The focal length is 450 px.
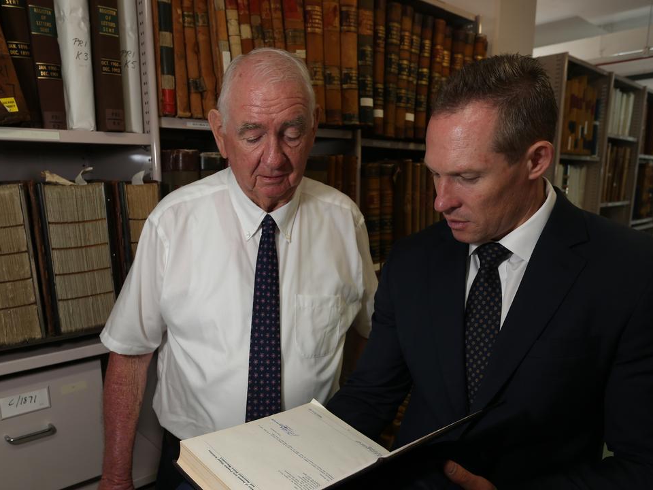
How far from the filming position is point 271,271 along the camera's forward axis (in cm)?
110

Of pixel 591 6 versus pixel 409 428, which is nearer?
pixel 409 428

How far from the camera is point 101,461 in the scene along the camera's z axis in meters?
1.32

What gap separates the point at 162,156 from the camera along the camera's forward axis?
1443 millimetres

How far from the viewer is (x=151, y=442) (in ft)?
4.78

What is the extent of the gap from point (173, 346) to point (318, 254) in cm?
44

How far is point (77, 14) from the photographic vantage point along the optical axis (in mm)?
1172

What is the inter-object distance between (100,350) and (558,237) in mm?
1199

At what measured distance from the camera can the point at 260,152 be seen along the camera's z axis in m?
1.03

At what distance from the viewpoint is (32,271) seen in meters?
1.13

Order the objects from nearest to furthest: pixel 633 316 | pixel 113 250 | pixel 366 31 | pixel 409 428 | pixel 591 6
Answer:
pixel 633 316
pixel 409 428
pixel 113 250
pixel 366 31
pixel 591 6

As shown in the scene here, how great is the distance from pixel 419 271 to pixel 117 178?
3.75ft

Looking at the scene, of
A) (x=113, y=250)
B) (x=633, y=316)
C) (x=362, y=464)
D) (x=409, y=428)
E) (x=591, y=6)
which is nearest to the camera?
(x=362, y=464)

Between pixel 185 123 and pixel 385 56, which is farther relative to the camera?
pixel 385 56

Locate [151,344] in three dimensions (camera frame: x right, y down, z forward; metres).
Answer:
(-0.45, 0.26, 1.12)

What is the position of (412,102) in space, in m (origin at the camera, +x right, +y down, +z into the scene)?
(0.40, -0.67, 2.14)

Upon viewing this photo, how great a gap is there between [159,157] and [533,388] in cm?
117

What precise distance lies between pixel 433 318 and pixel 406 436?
287mm

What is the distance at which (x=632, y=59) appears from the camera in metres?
5.26

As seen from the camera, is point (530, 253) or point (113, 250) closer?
point (530, 253)

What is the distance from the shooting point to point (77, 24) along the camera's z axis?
3.87 feet

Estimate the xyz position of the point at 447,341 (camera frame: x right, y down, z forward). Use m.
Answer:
(0.25, 0.20, 0.94)

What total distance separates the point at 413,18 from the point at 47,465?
2204 millimetres
